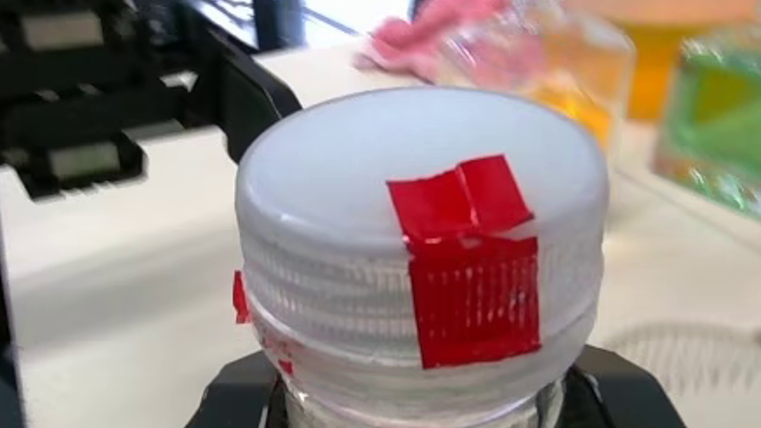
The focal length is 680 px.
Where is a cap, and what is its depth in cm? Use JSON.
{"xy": [423, 244], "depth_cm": 5.7}
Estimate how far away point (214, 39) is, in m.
0.196
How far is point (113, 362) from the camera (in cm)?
35.0
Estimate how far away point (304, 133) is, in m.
0.076
